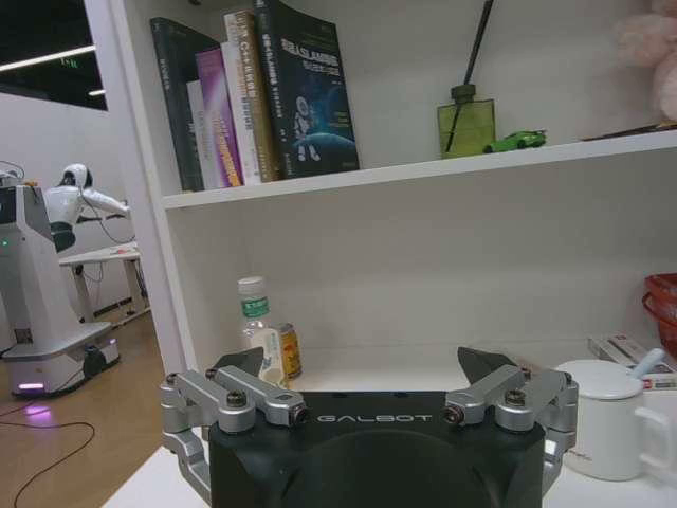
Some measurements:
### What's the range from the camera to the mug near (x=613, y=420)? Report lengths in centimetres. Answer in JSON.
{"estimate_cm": 40.8}

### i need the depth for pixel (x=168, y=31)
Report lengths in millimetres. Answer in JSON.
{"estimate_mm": 610}

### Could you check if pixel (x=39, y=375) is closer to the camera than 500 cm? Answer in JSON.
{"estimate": true}

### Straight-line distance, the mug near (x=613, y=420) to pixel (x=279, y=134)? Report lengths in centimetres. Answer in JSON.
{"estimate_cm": 52.6}

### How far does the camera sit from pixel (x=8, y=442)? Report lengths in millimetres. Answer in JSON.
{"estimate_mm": 2106}

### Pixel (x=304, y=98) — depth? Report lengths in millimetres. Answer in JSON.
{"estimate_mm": 629}

